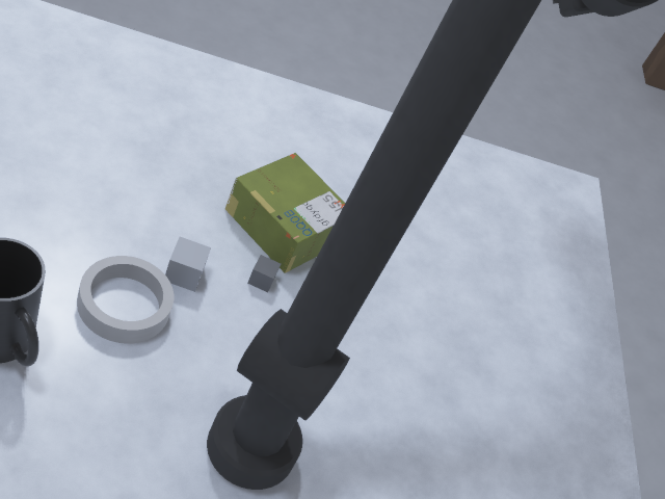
Tell me the distance from the viewpoint to the box at (285, 210). No need to be exact. Tell me briefly.
=> The estimated depth of the box at (285, 210) from the camera is 1172 mm.
Tell me the distance from the viewpoint to the mug at (20, 310). No need to be exact. Tell me briefly.
=> The estimated depth of the mug at (20, 310) from the camera is 935 mm.
Tell me the distance from the viewpoint to pixel (408, 128). No need to be exact. Tell me briefly.
=> The estimated depth of pixel (408, 128) from the camera is 728 mm.
